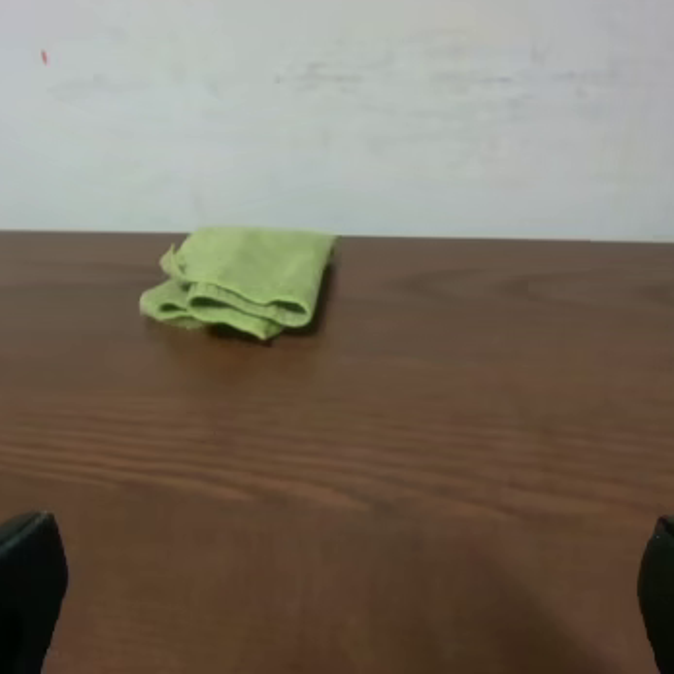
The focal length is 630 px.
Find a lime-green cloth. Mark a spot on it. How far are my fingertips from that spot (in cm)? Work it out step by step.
Where the fingertips would meet: at (340, 549), depth ~ 9.5 cm
Lime-green cloth: at (239, 282), depth ~ 46.8 cm
Ahead = object depth - fingertip depth = 46.8 - 9.5 = 37.3 cm
Right of the fingertips ~ -7.8 cm
Down from the fingertips ~ -6.6 cm
Total distance = sqrt(ahead**2 + right**2 + down**2) = sqrt(37.3**2 + (-7.8)**2 + (-6.6)**2) = 38.7 cm
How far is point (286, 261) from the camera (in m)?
0.500
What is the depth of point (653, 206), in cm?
60.1
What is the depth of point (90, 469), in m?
0.361
